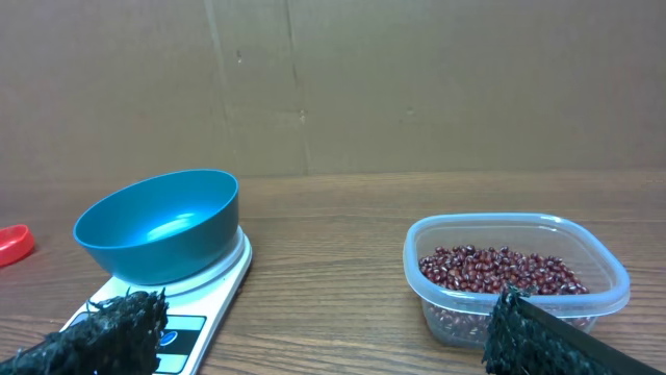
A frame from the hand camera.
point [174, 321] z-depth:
31.8cm
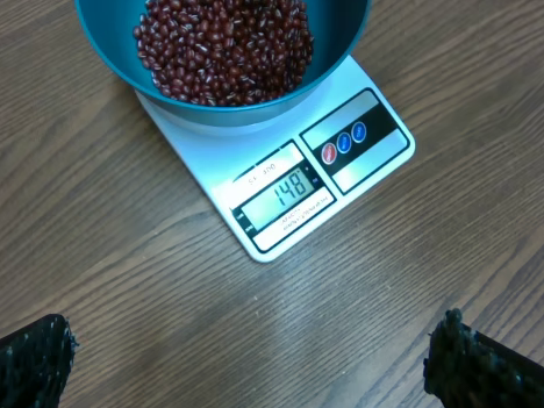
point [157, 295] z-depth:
26.9cm
